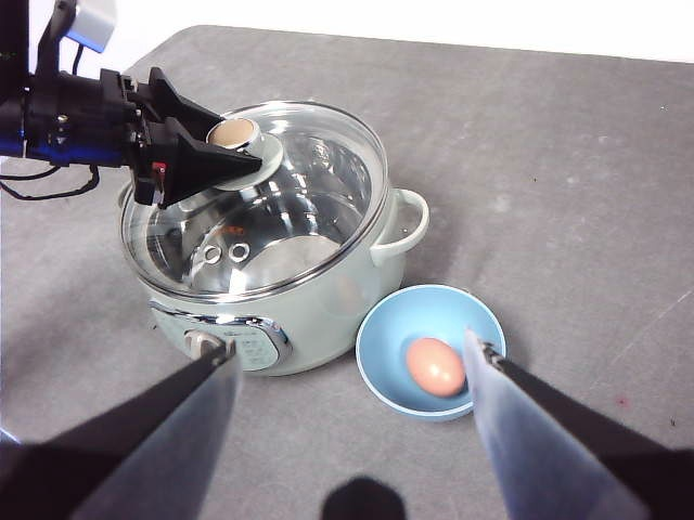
Looking at the egg at column 435, row 365, how wide is it (m)? Number only.
Answer: 0.056
